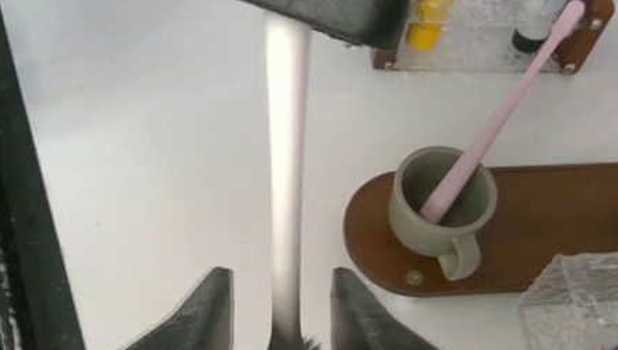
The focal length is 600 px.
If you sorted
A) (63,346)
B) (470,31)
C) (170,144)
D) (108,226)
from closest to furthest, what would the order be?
1. (63,346)
2. (108,226)
3. (170,144)
4. (470,31)

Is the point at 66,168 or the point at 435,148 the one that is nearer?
the point at 435,148

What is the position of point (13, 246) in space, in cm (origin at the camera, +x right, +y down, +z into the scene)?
(-22.5, 5.4, 44.6)

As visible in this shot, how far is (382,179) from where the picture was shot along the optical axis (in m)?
0.456

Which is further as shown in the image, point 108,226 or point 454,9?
point 454,9

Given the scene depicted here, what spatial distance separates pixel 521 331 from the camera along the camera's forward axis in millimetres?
423

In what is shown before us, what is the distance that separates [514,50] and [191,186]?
0.320 meters

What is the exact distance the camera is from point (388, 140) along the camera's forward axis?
51.3 centimetres

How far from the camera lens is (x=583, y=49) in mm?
539

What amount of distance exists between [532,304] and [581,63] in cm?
24.7

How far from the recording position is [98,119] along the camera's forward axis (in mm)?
512

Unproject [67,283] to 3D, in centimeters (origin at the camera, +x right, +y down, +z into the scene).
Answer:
(-17.7, 8.0, 43.0)

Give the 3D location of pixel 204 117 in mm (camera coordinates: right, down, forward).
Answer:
(-90, -49, 519)

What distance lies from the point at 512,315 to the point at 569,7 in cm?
20.9

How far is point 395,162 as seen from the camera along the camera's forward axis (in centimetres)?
50.1

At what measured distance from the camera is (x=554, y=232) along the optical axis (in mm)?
440

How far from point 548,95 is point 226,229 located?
0.314m

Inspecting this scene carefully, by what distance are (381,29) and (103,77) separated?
0.469 meters

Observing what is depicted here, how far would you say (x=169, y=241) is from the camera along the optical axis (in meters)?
0.450

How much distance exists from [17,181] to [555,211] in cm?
42.2

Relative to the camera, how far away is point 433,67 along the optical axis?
1.821 ft

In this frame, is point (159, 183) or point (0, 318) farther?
point (159, 183)

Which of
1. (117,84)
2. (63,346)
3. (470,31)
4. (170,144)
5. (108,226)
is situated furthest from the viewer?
(470,31)
